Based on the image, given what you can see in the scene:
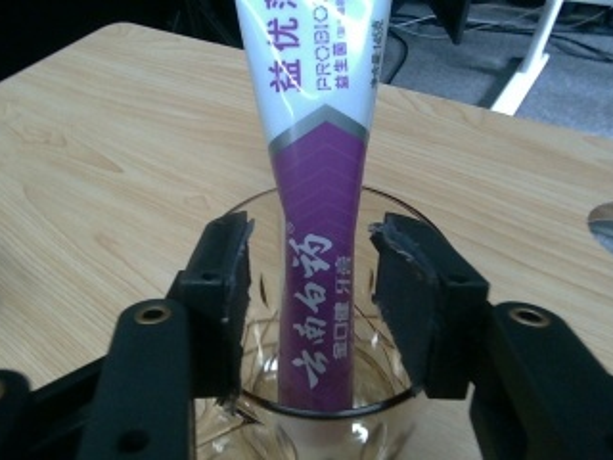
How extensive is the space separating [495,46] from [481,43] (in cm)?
5.2

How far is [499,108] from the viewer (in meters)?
1.298

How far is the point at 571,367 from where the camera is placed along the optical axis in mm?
60

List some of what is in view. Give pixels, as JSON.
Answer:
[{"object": "glass", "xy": [251, 368]}, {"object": "toothpaste tube", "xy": [318, 192]}]

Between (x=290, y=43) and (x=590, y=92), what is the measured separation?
1.617 metres

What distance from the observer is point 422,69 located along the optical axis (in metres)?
1.527

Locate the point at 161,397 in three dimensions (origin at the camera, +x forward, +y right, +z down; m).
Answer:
(0.050, -0.018, 0.021)

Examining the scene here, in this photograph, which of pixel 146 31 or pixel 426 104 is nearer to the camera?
pixel 426 104

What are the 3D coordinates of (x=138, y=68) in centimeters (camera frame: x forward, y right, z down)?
(41.7, -17.4, -16.8)

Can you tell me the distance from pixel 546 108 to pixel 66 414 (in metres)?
1.537

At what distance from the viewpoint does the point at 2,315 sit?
22.7cm

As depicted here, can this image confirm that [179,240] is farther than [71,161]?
No

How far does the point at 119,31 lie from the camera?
1.570 feet

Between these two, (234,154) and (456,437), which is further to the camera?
(234,154)

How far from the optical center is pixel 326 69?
81 millimetres

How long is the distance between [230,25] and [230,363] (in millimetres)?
1552

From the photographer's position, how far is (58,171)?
311 millimetres

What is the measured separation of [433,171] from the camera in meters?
0.293
